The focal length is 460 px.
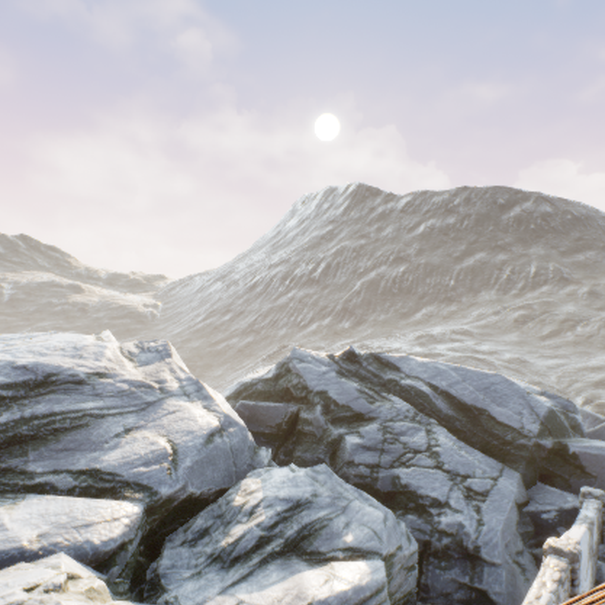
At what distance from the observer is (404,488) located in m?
15.9

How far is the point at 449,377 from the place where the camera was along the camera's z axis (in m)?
21.5

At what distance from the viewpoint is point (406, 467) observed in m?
16.4

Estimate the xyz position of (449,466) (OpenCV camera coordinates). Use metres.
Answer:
(5.20, 5.96, 16.60)

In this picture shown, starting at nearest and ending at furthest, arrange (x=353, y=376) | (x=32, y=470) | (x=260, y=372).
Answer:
(x=32, y=470)
(x=353, y=376)
(x=260, y=372)

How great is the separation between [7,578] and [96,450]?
5.81 meters

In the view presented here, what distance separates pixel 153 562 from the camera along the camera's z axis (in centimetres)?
1232

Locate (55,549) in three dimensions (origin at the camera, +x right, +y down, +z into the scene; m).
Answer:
(-5.21, 5.25, 9.24)

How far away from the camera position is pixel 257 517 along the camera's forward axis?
1279cm

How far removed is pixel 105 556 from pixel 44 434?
5794 millimetres

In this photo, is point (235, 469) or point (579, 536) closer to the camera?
point (579, 536)

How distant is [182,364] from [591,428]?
2097 centimetres

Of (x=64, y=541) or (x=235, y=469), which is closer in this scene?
(x=64, y=541)

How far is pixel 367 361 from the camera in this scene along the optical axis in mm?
22471

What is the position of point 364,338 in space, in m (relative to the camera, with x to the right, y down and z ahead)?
(10.17, 6.51, 77.67)

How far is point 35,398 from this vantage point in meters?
14.8

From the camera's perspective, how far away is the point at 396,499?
51.7 feet

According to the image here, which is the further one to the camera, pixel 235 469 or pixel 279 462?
pixel 279 462

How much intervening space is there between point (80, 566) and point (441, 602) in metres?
10.7

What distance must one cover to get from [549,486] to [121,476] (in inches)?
620

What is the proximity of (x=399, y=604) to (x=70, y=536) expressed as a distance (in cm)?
921

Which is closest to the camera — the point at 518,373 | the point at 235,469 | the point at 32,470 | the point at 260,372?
the point at 32,470

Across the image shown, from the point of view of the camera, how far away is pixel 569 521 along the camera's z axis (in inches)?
662
